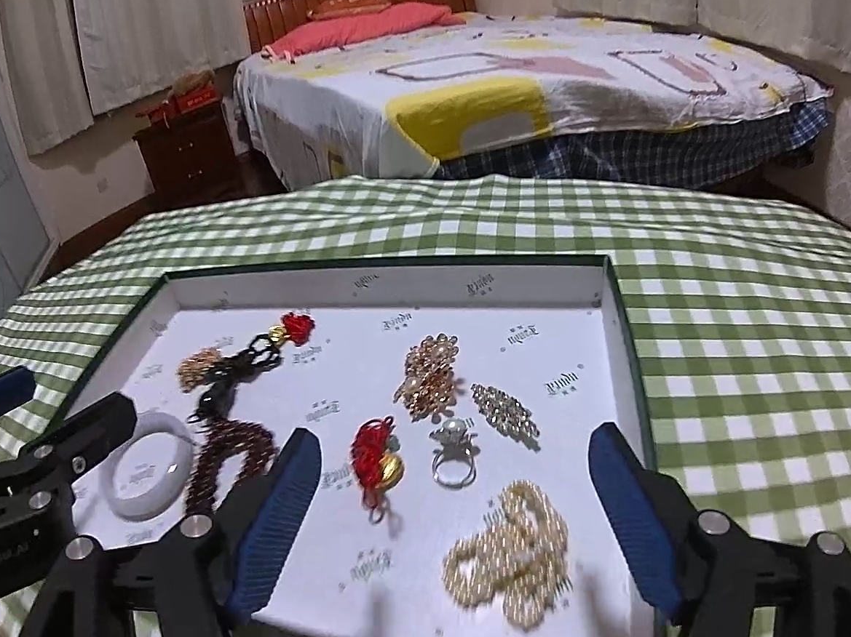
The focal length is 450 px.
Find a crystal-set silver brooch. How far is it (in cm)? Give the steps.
Pixel: (505, 410)
Edges: (470, 387), (538, 438)
Apparent span = √((538 − 470)² + (438 − 387)²) = 85 px
Real span ≈ 4.2 cm
Distance from the camera = focal length × real span ÷ apparent span = 450 × 4.2 ÷ 85 = 22.2 cm
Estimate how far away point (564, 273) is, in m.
0.254
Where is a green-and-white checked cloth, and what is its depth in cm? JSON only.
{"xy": [795, 347], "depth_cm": 21.6}
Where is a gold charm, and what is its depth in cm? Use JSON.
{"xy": [380, 459], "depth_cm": 18.7}
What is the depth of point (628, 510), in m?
0.087
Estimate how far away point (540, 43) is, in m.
0.876
